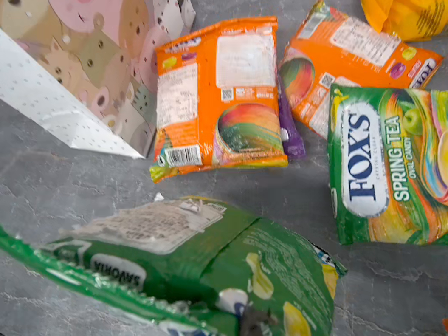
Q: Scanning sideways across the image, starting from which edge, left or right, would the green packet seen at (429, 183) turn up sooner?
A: Right
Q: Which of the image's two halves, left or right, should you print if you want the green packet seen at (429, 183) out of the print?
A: Left
